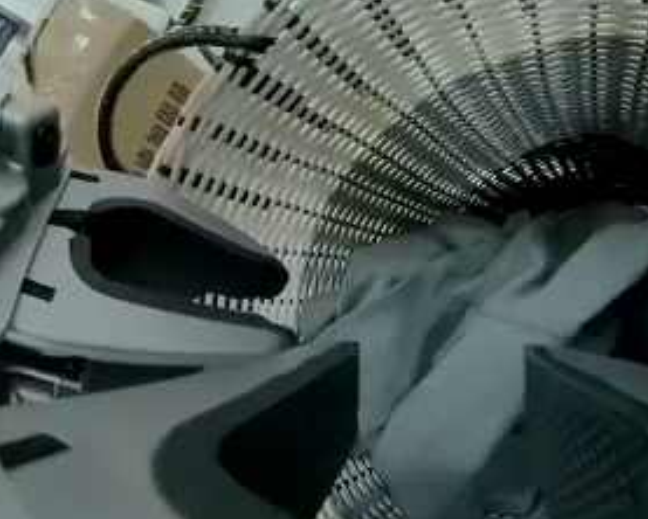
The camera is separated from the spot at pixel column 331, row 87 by 23.2cm.
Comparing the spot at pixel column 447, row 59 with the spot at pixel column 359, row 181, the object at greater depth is the spot at pixel column 359, row 181.
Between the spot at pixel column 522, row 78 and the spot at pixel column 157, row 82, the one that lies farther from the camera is the spot at pixel column 157, row 82.
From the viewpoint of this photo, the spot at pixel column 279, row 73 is 21.3cm away.
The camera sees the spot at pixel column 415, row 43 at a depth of 19.7cm.
